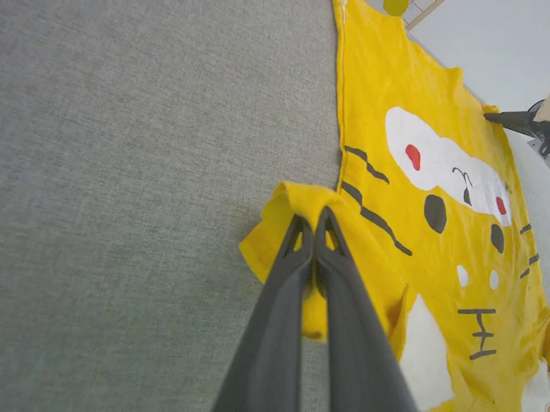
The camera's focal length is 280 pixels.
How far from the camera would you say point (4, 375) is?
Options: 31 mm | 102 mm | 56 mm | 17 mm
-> 102 mm
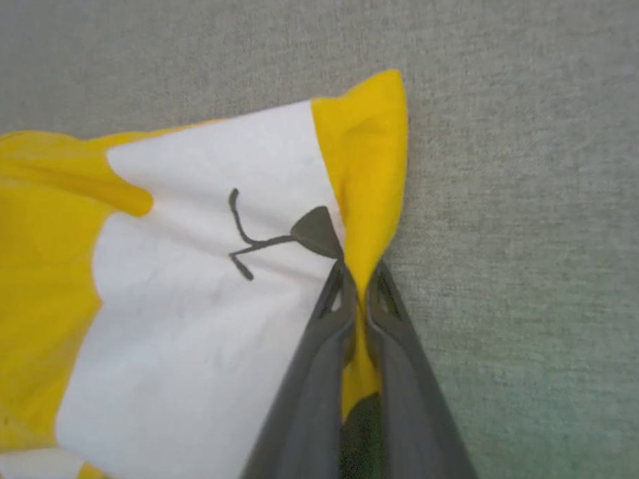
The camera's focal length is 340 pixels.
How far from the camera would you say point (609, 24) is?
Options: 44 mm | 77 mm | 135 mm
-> 77 mm
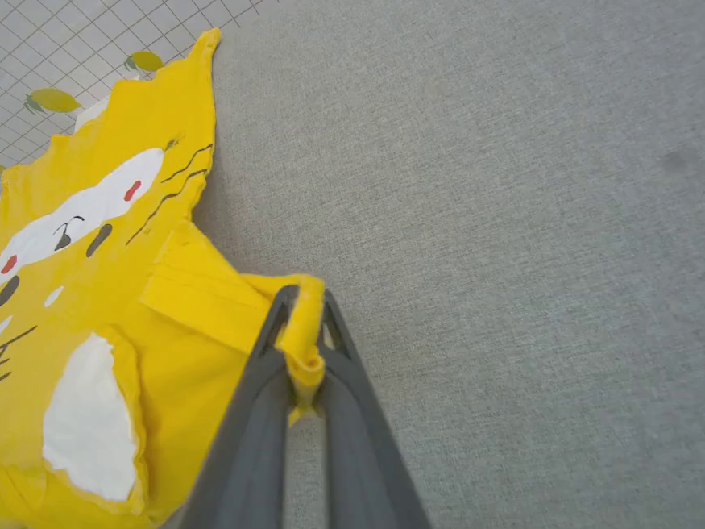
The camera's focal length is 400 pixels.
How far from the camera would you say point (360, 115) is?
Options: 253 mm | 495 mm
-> 253 mm
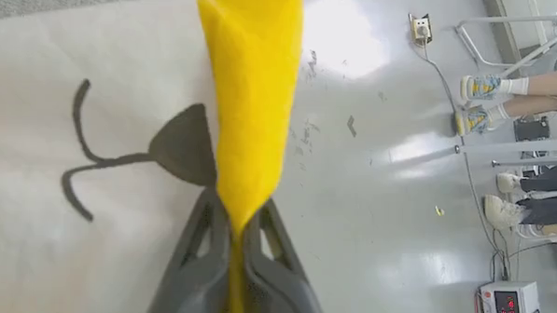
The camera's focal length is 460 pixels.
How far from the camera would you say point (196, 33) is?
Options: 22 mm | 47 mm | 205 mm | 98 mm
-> 98 mm
